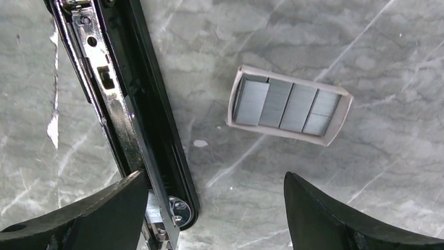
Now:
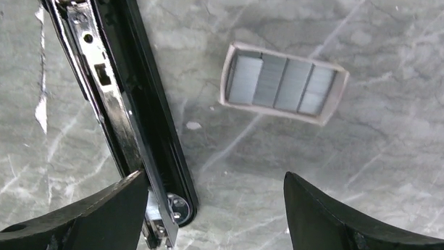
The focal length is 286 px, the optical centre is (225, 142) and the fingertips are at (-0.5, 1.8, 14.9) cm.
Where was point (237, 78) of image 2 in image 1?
[244, 101]
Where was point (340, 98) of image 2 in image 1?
[344, 121]
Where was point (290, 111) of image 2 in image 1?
[295, 132]
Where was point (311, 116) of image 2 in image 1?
[316, 136]
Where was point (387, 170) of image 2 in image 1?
[390, 188]
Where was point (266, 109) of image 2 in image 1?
[272, 130]
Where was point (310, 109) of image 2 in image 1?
[315, 130]
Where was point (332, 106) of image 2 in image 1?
[337, 128]
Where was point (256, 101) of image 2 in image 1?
[262, 122]
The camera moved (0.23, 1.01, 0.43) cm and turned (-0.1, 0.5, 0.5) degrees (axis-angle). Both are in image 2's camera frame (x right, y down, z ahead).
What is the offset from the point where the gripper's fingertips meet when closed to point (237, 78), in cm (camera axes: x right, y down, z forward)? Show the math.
Same point in image 1: (244, 101)
Lens distortion: small
Without the rotation = (244, 101) rotated by (0.1, -0.5, -0.5) degrees = (241, 100)
Shift in y = 100 - 78 = 22 px
Pixels from centre = 100 - 142 = -42 px
Depth = (focal length * move down - pixels from centre * move ahead) / shift = (286 * 1.01 - (-42) * 0.43) / 22 = (288.86 - (-18.06)) / 22 = 306.92 / 22 = 14.0 cm
Right of the camera = (x - centre x) * depth / focal length = (237 - 225) * 14.0 / 286 = 0.6 cm
Down from the camera = (y - centre y) * depth / focal length = (78 - 142) * 14.0 / 286 = -3.1 cm
From the fingertips = (right, down, depth) - fingertips = (0.6, -3.1, 14.0) - (-0.5, 1.8, 14.9) = (1.1, -4.9, -0.9) cm
Would the fingertips close on that exact spot? no
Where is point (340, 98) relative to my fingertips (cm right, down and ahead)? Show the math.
Same point in image 1: (344, 121)
Lens distortion: small
Without the rotation = (344, 121) rotated by (0.1, -0.5, -0.5) degrees = (341, 120)
Shift in y = 120 - 98 = 22 px
Pixels from centre = 120 - 142 = -22 px
Depth = (focal length * move down - pixels from centre * move ahead) / shift = (286 * 1.01 - (-22) * 0.43) / 22 = (288.86 - (-9.46)) / 22 = 298.32 / 22 = 13.6 cm
Right of the camera = (x - centre x) * depth / focal length = (340 - 225) * 13.6 / 286 = 5.5 cm
Down from the camera = (y - centre y) * depth / focal length = (98 - 142) * 13.6 / 286 = -2.1 cm
From the fingertips = (right, down, depth) - fingertips = (5.5, -2.1, 13.6) - (-0.5, 1.8, 14.9) = (6.0, -3.9, -1.3) cm
Would the fingertips close on that exact spot? no
